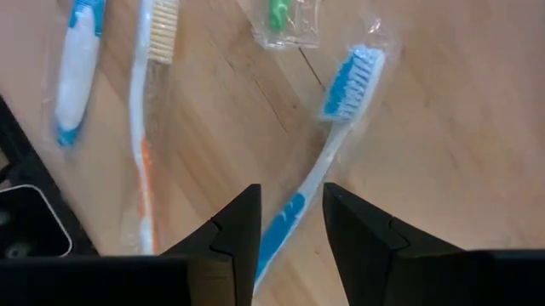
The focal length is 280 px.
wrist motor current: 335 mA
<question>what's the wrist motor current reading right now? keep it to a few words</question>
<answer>335 mA</answer>
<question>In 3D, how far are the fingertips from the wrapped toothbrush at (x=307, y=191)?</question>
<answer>1.2 centimetres</answer>
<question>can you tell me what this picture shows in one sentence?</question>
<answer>a black gripper is over a blue and white toothbrush on a wooden surface, with other plastic-wrapped items lying nearby.</answer>
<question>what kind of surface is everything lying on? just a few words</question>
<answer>a light brown wooden surface</answer>
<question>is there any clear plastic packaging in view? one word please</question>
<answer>yes</answer>
